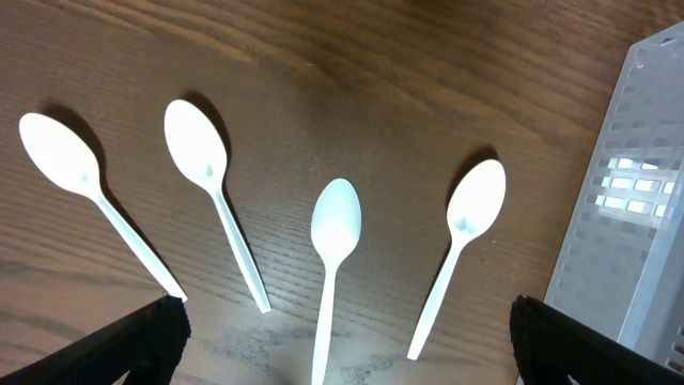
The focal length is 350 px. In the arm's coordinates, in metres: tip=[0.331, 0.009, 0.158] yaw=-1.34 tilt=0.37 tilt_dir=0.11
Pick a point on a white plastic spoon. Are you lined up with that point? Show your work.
White plastic spoon: pixel (336, 220)
Going straight down, the gripper lands at: (333, 218)
Gap right in the picture ≈ 0.002 m
Gap up in the picture ≈ -0.001 m
Picture right, in the arm's axes = (cos(yaw), sin(yaw)) = (cos(-1.34), sin(-1.34)) = (0.229, -0.973)
Picture up, in the arm's axes = (-sin(yaw), cos(yaw)) = (0.973, 0.229)
Move = gap right · picture right + gap up · picture up = 0.002 · (0.229, -0.973) + (-0.001) · (0.973, 0.229) = (-0.001, -0.002) m
New position = tip + move = (0.331, 0.009) + (-0.001, -0.002) = (0.330, 0.007) m
Length of the move = √((-0.001)² + (-0.002)²) = 0.002 m
Lined up (within 0.02 m)? 0.002 < 0.02, so yes
